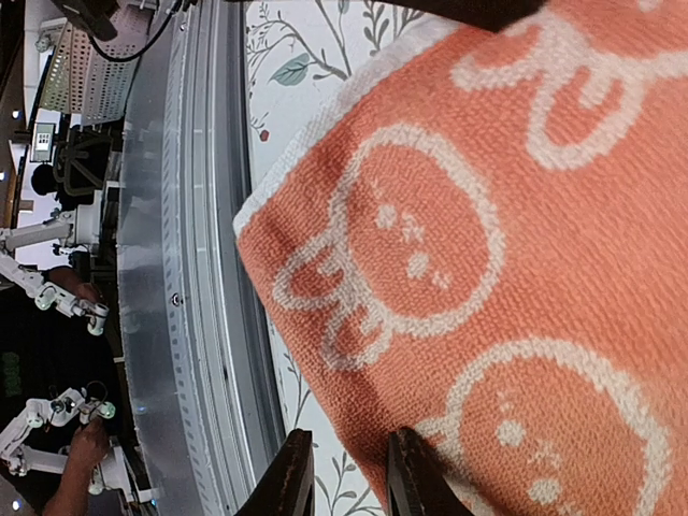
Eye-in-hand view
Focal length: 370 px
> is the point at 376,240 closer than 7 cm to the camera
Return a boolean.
false
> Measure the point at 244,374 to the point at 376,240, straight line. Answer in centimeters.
13.4
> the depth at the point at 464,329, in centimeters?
7.3
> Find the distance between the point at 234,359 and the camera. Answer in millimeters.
187
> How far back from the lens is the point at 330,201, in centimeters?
9.8
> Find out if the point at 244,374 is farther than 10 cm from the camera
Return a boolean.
true
